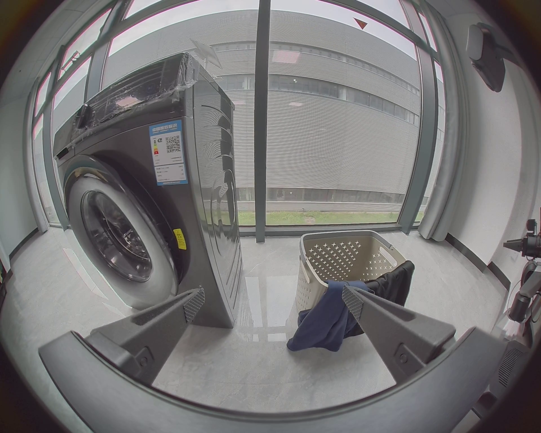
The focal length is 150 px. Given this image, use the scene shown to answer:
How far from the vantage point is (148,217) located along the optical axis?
21.1 centimetres

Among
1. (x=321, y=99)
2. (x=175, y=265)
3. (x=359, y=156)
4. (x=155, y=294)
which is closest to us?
(x=175, y=265)

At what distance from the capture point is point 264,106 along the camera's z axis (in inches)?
26.48

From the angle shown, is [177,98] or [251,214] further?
[251,214]

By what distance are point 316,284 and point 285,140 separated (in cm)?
87.2

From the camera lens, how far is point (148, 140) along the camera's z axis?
0.615 feet

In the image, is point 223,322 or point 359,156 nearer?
point 223,322

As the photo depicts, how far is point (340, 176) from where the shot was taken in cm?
103.1

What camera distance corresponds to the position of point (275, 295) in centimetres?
66.6

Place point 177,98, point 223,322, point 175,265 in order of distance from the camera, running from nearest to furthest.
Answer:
point 177,98, point 175,265, point 223,322

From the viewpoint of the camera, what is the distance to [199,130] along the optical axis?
0.236 meters

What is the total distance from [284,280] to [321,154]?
0.854 m

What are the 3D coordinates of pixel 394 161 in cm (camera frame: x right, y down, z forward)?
(107.6, -47.3, 98.1)

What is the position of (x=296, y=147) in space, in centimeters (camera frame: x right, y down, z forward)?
(17.8, -46.2, 92.7)

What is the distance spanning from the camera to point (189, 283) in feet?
1.150

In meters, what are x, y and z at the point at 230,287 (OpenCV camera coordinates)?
(-0.144, 0.262, 0.499)

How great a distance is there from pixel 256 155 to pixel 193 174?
0.619m

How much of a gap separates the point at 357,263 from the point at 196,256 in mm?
680

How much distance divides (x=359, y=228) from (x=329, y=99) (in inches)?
40.98

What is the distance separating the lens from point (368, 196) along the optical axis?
3.662 feet

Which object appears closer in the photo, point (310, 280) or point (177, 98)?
point (177, 98)

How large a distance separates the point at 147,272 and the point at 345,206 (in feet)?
4.263

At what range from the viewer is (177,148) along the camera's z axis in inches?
7.92
